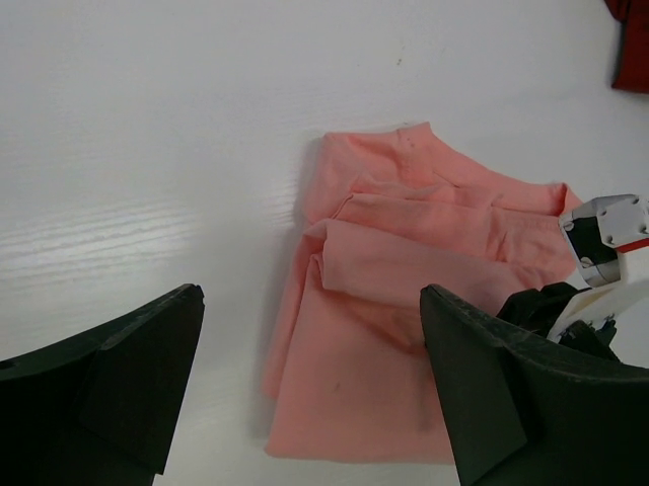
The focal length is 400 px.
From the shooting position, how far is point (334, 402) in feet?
0.920

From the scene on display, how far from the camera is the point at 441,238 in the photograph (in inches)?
12.62

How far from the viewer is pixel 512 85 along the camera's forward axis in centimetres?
35.9

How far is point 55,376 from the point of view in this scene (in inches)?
2.76

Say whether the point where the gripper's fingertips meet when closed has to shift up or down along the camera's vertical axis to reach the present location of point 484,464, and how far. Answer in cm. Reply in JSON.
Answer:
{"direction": "down", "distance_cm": 3.5}

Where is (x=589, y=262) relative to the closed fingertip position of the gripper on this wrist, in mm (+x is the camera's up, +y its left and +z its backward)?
(9, -141, -53)

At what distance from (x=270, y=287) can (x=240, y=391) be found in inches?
3.13

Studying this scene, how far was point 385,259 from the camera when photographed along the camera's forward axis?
0.922ft

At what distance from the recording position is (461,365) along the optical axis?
4.23 inches

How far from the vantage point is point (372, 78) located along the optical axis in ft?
1.049

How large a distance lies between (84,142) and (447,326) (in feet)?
0.858

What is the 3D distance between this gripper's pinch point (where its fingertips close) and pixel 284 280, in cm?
15.2

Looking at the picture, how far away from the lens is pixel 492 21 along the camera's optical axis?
0.352m

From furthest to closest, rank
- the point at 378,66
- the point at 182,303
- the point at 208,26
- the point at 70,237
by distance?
1. the point at 378,66
2. the point at 208,26
3. the point at 70,237
4. the point at 182,303

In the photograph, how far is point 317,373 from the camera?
10.96 inches

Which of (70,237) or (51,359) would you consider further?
(70,237)

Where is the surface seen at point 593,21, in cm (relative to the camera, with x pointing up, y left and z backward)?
(22.3, -26.1, -38.5)

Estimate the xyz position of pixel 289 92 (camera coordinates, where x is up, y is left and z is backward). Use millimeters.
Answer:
(119, 29, -300)

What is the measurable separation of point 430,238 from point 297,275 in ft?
0.366

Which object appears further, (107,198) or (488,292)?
(488,292)

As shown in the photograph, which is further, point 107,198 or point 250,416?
point 250,416

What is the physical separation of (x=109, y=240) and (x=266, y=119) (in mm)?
139

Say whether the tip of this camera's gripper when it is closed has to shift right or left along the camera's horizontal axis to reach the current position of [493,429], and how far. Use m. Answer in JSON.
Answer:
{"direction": "right", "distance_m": 0.043}

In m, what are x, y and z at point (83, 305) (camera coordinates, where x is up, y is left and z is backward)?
(-0.038, 0.162, -0.262)

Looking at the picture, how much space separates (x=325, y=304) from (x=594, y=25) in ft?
1.261

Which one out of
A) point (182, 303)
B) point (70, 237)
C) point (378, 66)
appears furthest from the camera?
point (378, 66)
